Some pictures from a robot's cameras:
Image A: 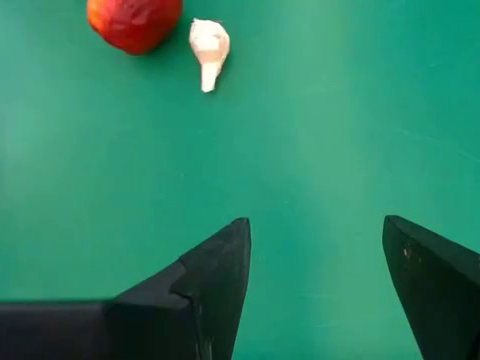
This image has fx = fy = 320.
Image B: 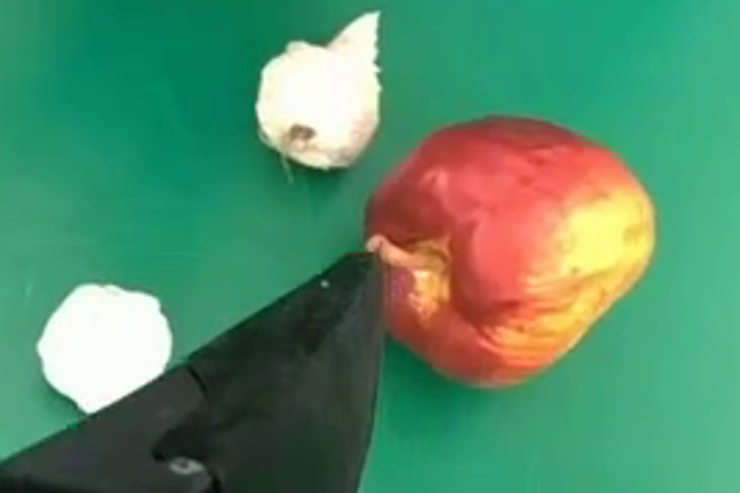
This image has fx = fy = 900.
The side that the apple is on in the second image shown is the right.
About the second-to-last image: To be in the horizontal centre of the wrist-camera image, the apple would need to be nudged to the right.
